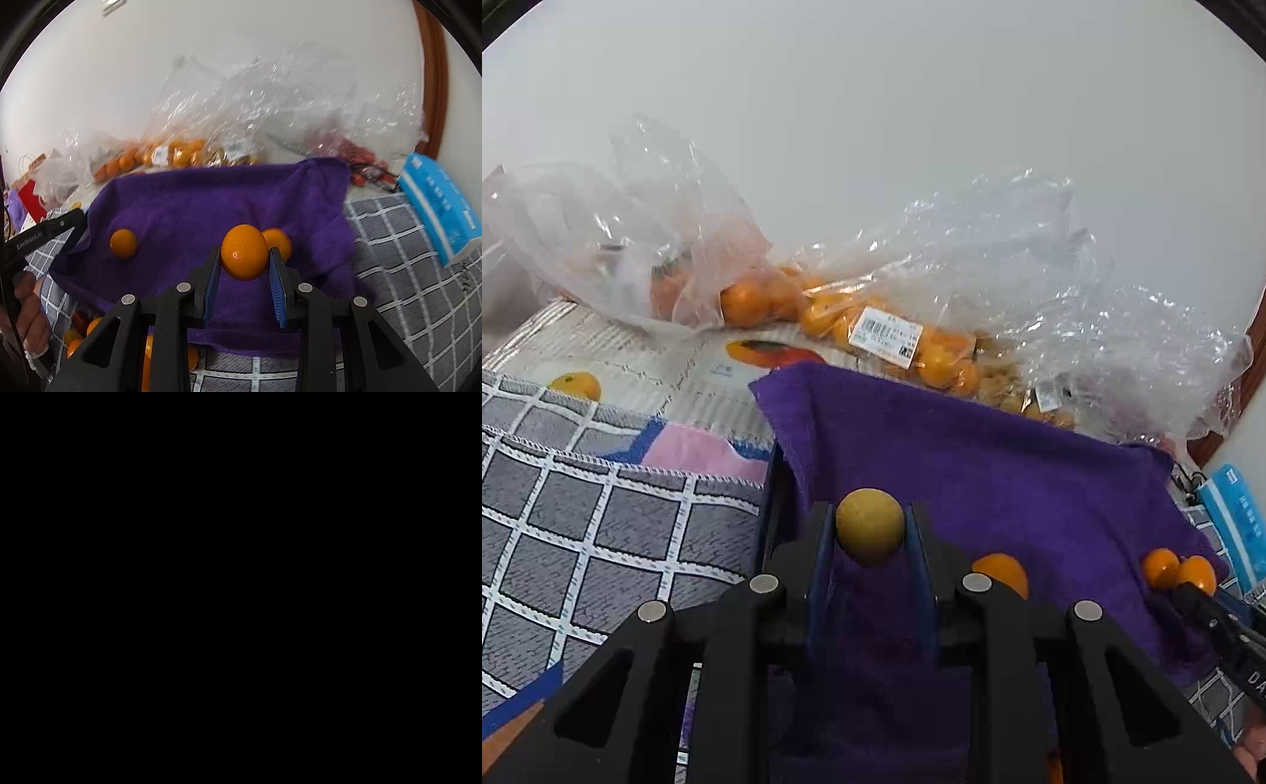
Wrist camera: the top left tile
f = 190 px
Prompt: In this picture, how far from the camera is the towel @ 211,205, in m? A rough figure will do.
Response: Close to 0.24 m.

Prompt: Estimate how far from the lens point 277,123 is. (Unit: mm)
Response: Point 277,123 sits about 245 mm away.

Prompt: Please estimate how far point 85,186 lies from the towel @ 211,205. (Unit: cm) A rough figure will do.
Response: Straight line: 40 cm.

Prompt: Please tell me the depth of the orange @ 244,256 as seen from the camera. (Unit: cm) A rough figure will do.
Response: Approximately 10 cm.

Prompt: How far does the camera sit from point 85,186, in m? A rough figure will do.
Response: About 0.35 m.

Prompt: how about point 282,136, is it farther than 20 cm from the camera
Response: yes

